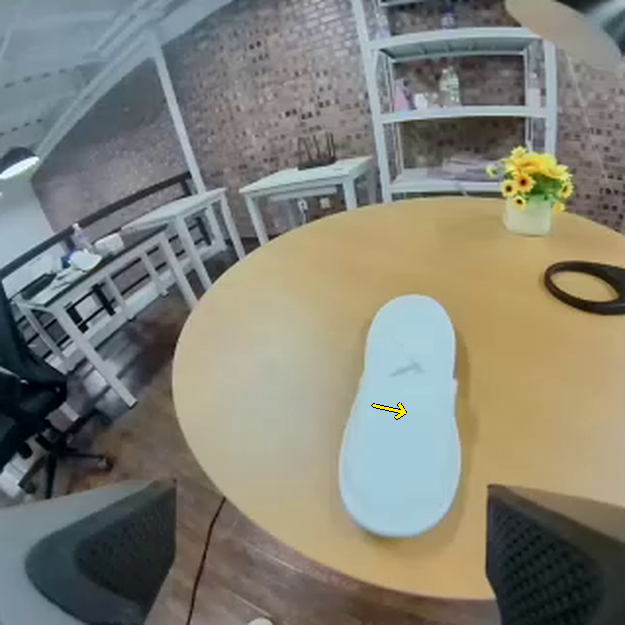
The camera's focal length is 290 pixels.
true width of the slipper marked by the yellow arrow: 9.9 centimeters
